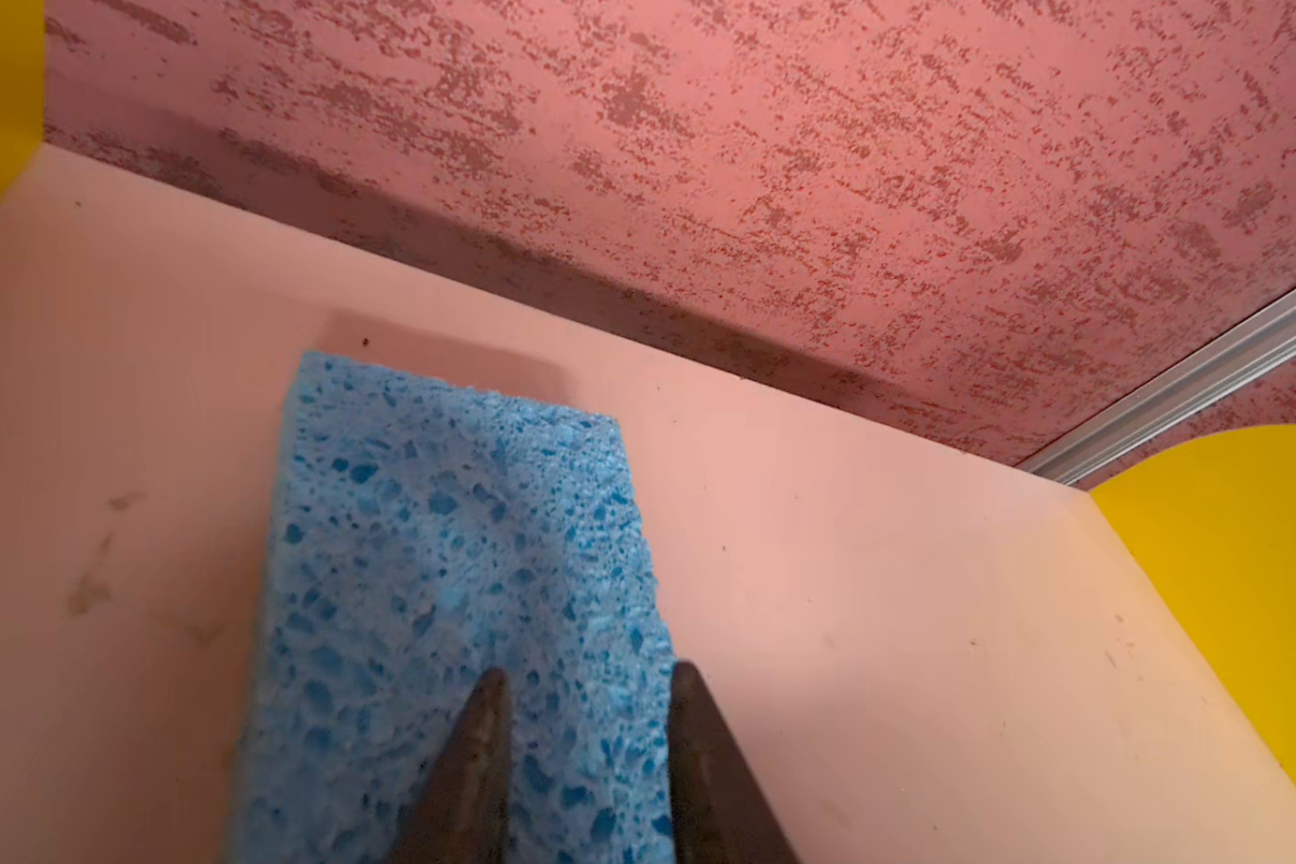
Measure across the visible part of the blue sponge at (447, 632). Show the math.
True size ≈ 7.4 cm
Edge pixels: (259, 627), (669, 638)
Size in the image = √((669 - 259)² + (638 - 627)²) = 410 px
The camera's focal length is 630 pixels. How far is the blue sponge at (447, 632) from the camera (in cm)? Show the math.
Distance = focal length × true size / size in the image = 630 × 7.4 / 410 = 11.4 cm
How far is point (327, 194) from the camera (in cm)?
29.6
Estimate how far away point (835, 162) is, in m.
0.33
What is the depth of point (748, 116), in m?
0.30
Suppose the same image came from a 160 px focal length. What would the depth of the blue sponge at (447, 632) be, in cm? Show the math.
Distance = focal length × true size / size in the image = 160 × 7.4 / 410 = 2.9 cm
